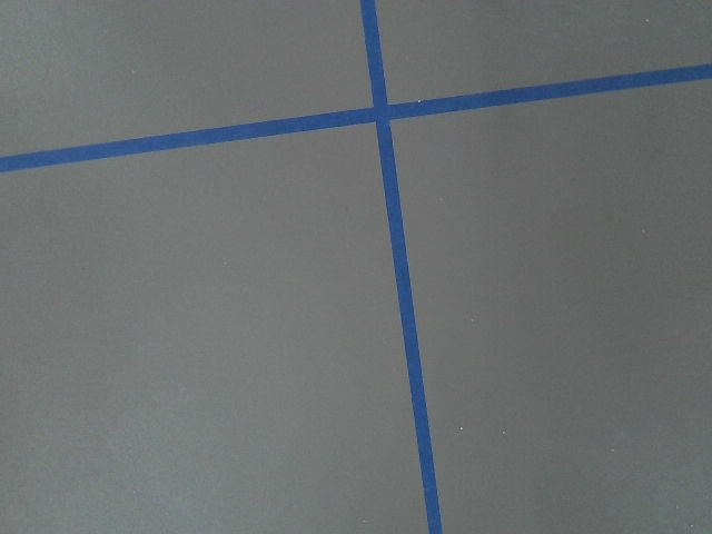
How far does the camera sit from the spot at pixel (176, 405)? Approx. 0.375 meters
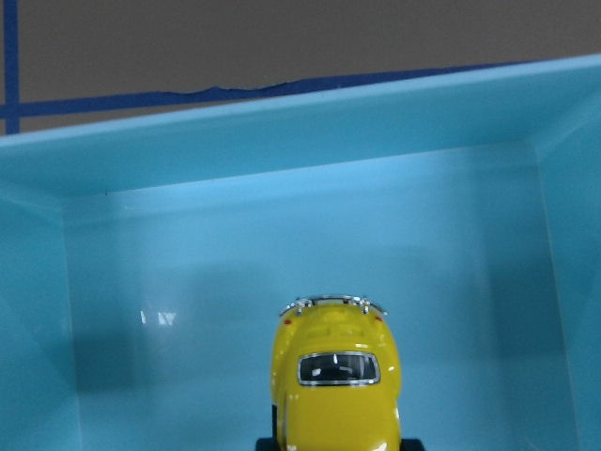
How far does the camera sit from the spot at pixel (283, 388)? Approx. 0.138 meters
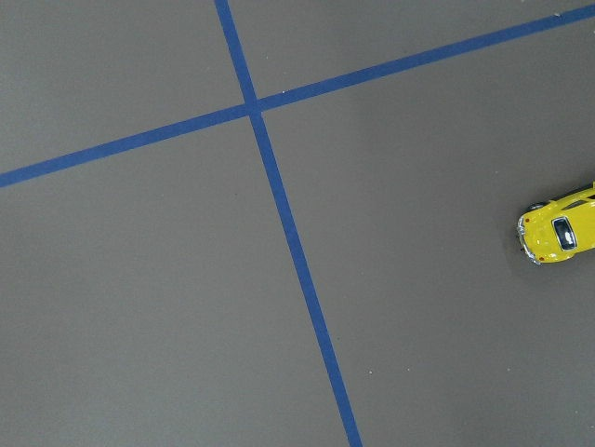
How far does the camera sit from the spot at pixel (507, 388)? Approx. 0.365 meters
